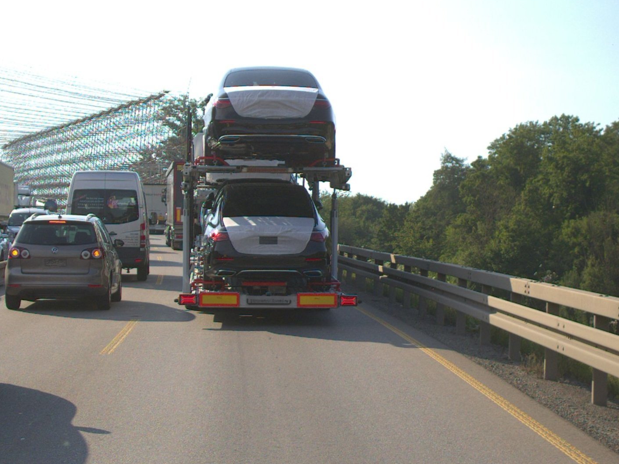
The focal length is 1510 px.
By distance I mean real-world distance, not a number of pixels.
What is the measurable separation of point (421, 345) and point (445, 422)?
6.86 meters

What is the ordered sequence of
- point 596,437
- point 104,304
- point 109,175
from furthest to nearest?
1. point 109,175
2. point 104,304
3. point 596,437

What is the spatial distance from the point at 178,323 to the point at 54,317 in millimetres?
2094

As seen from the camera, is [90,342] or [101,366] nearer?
[101,366]

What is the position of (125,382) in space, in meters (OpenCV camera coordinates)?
(-1.72, 1.40, 14.05)

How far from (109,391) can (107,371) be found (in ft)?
5.58

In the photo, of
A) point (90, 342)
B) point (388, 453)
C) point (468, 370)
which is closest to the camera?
point (388, 453)

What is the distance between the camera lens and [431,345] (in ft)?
60.1

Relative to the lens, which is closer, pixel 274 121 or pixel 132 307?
pixel 274 121

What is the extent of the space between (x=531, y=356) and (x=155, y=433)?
7244 mm

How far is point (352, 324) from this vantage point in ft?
70.0

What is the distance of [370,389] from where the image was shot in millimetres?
13581

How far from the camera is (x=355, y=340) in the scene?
1897cm

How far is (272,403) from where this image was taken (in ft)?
41.0

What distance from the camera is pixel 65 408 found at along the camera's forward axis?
475 inches

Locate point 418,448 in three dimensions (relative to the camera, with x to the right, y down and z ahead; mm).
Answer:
(734, 1447, 10144)

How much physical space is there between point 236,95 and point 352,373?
21.6 feet

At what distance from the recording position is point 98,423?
11.3 m

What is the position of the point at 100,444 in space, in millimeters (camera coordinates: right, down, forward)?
(-1431, 1446, 10261)

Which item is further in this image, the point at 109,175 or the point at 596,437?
the point at 109,175

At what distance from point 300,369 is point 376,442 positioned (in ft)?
16.2

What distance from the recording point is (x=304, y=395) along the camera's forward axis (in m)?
13.1

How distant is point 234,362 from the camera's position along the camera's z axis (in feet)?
52.7
